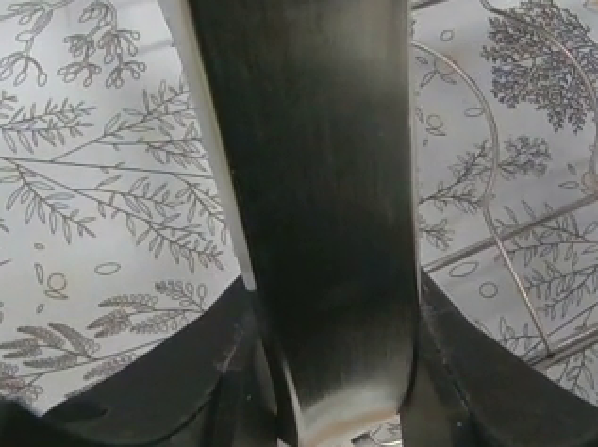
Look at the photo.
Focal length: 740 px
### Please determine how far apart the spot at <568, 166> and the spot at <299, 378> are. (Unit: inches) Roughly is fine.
8 in

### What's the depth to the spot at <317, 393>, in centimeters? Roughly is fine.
11 cm

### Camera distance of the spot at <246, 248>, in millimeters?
88 mm

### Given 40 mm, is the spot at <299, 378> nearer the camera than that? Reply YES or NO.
NO

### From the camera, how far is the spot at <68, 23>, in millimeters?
281 mm

